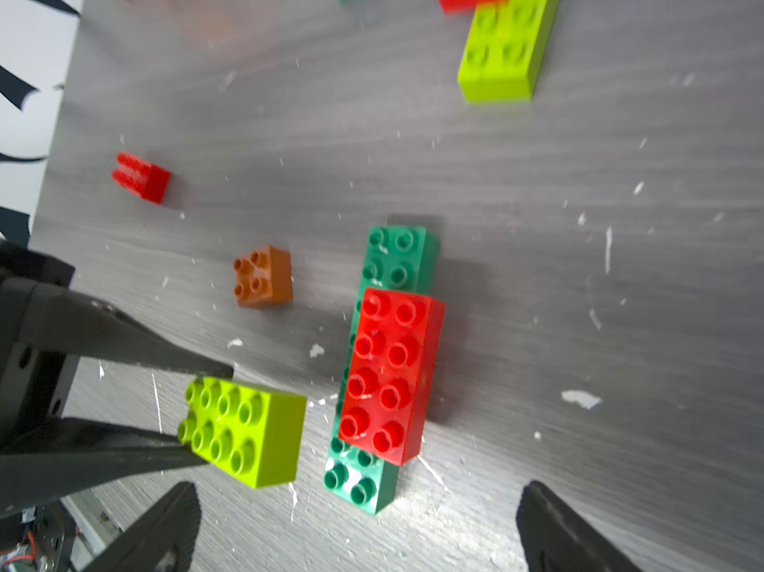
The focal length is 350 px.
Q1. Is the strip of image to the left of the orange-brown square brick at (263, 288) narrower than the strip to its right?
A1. yes

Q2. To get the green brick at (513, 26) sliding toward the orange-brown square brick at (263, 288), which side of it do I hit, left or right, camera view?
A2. right

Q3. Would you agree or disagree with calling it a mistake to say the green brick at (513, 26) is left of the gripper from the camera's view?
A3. agree

